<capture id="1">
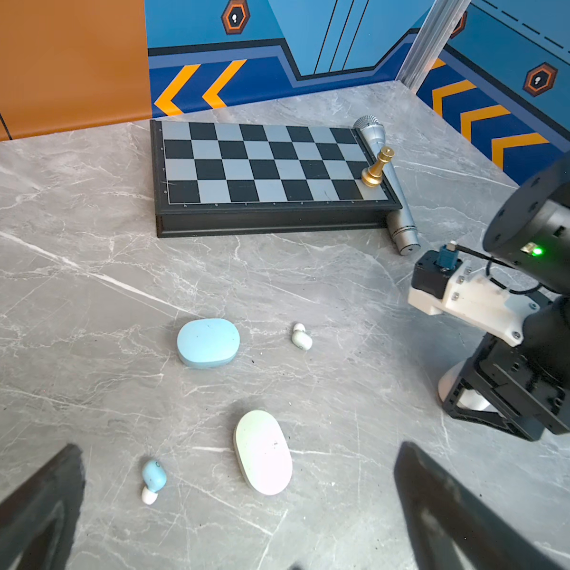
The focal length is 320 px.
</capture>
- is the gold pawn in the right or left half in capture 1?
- right
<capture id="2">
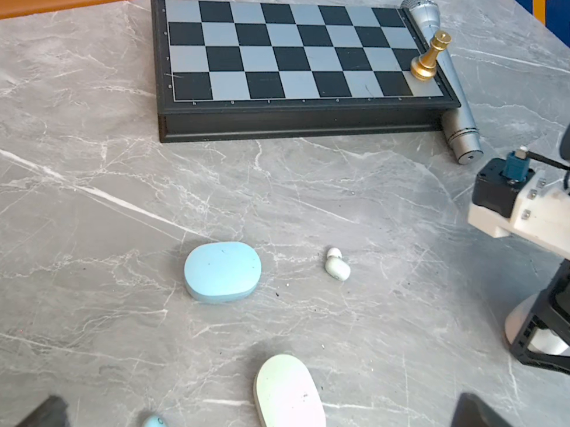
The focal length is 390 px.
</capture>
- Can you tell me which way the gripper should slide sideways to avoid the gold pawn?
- left
